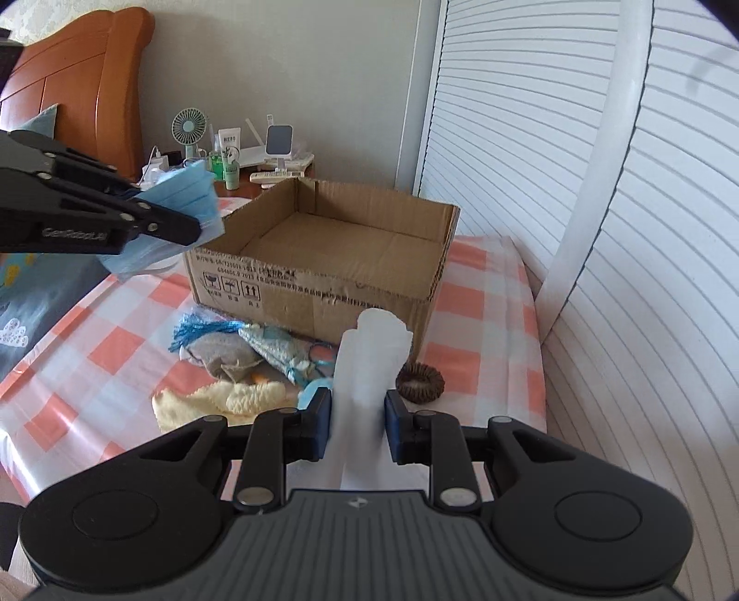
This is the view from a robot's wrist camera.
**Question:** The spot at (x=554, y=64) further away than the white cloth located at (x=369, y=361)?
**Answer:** Yep.

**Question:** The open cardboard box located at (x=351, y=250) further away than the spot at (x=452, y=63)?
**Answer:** Nope.

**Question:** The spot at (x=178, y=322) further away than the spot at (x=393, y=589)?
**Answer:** Yep.

